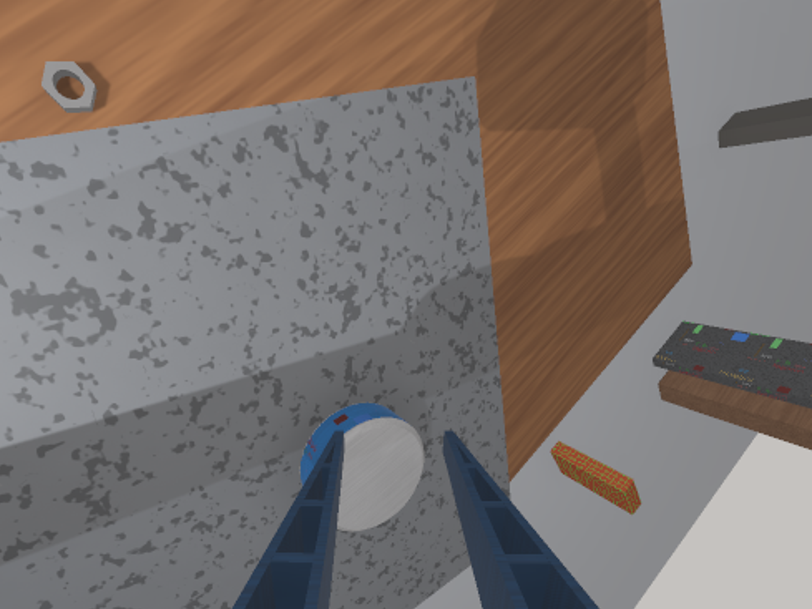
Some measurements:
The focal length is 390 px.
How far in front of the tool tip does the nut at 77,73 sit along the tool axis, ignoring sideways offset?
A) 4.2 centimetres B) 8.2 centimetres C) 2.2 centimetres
A
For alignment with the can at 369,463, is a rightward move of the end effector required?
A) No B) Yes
A
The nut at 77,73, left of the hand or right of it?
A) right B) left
B
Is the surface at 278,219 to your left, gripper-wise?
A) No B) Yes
B
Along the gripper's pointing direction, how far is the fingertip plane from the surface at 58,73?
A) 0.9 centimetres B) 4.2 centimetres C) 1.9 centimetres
B
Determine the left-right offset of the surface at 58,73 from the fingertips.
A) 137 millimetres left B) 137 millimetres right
A
